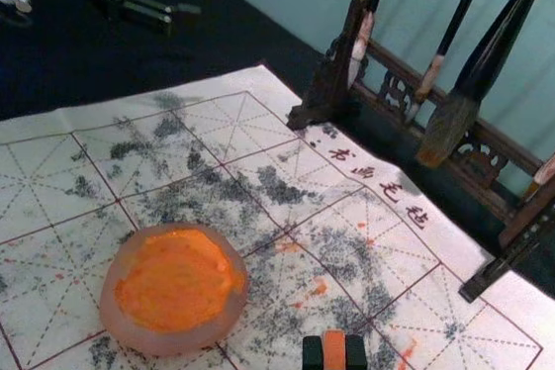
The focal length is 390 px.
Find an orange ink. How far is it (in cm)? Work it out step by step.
Position in the image: (179, 284)
Endpoints: (137, 324), (213, 244)
Span in pixels = sqrt((213 - 137)^2 + (324 - 244)^2) = 110 px
Real span ≈ 7.6 cm
Depth = focal length * real span / span in pixels = 390 * 7.6 / 110 = 26.9 cm
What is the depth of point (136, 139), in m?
0.37
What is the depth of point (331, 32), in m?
0.55
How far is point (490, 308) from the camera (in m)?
0.32
